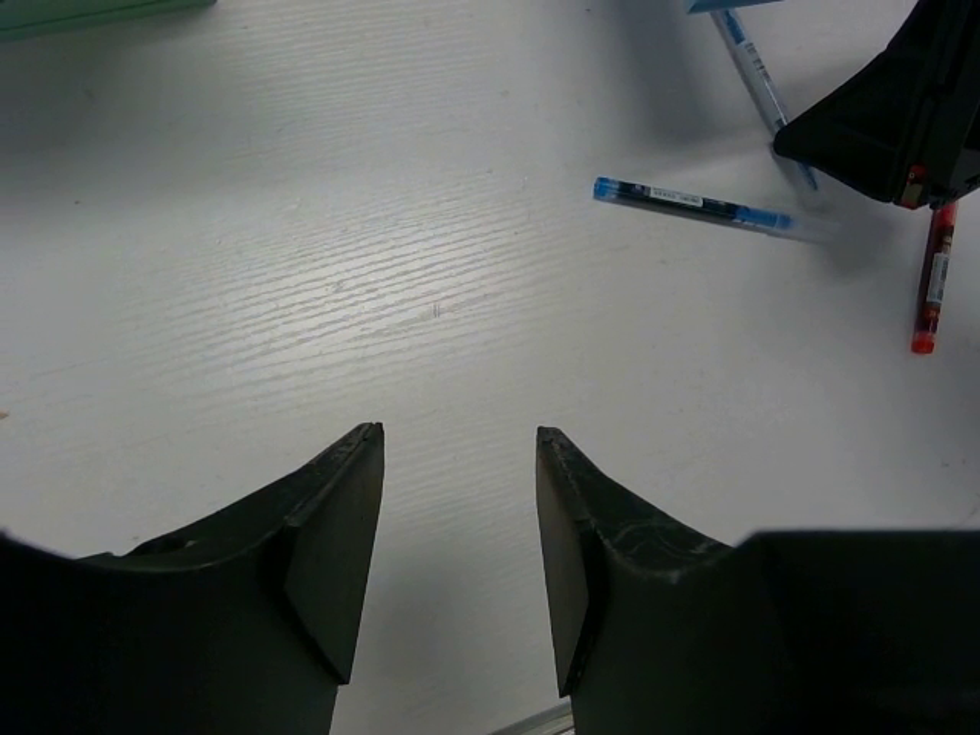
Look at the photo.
> Which way should I jog the tool to line it up with the red pen @ [927, 310], left or right? Use a full sentence.
Relative to my fingers, the red pen @ [927, 310] is on my right.
> Along the approach direction, how far must the gripper still advance to reach the red pen @ [927, 310], in millimeters? Use a full sentence.
Projected onto the approach axis, the distance from the fingertips to the red pen @ [927, 310] comes to 163mm.
